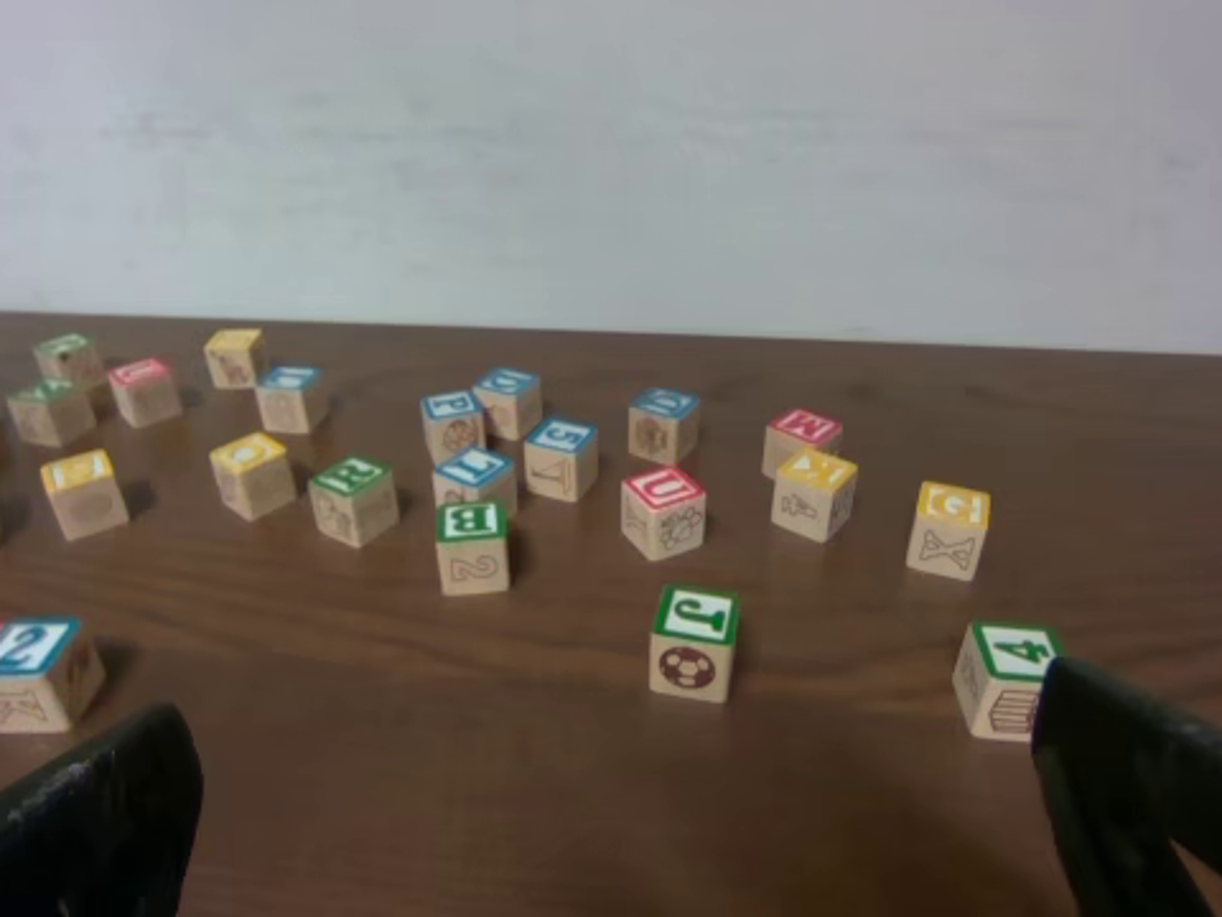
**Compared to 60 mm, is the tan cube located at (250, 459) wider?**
nope

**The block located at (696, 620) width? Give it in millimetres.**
30

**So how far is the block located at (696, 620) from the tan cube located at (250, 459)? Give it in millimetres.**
243

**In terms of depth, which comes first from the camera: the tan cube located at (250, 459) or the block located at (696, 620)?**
block

